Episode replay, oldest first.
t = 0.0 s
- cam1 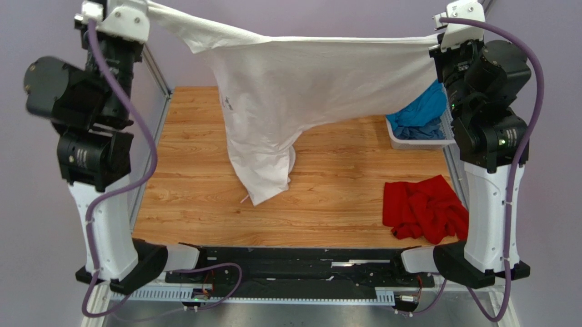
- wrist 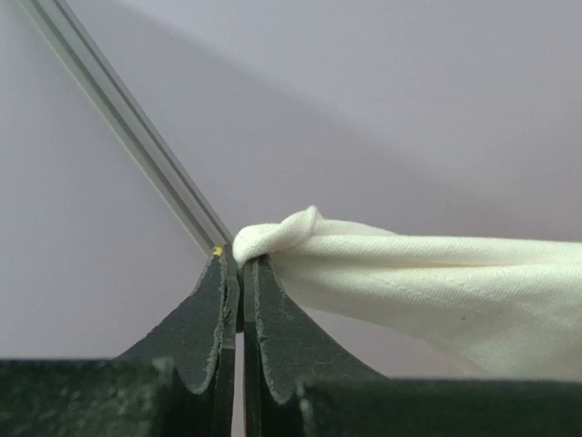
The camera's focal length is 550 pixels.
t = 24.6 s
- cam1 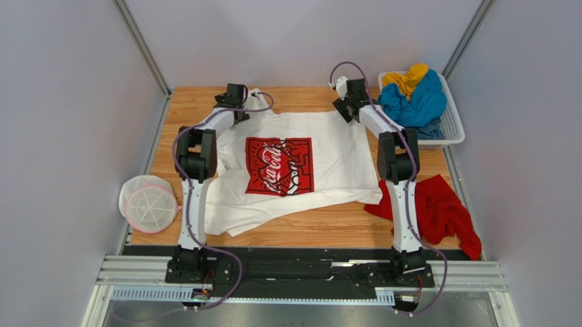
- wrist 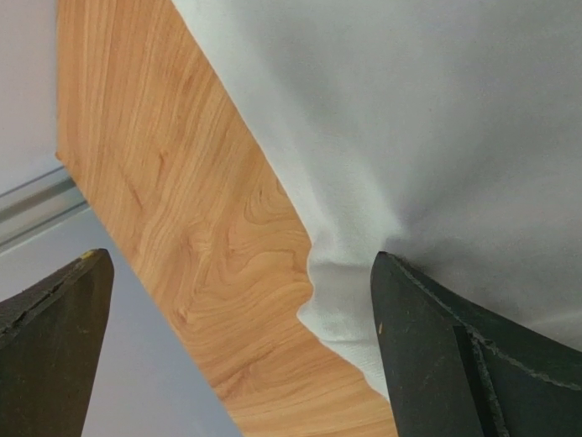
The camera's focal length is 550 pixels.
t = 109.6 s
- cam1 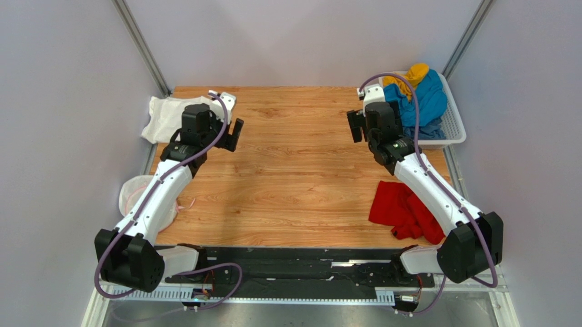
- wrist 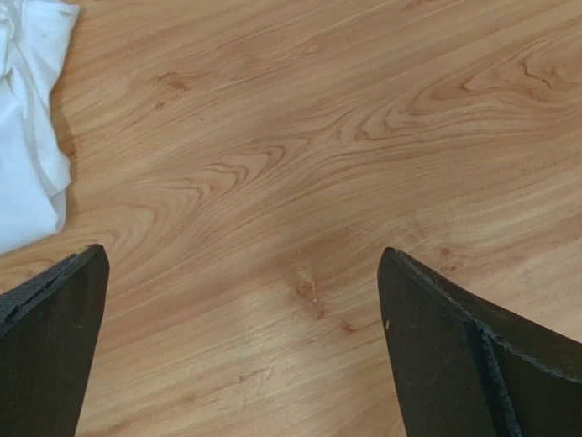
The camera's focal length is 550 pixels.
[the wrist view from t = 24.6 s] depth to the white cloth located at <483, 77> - 108 mm
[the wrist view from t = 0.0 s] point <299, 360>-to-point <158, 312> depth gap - 503 mm
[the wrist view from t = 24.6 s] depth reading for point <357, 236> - 152 mm
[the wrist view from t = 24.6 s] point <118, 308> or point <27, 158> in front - Point <27, 158>
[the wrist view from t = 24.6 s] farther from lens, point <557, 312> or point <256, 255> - Point <256, 255>
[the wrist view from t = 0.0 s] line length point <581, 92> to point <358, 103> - 214 mm
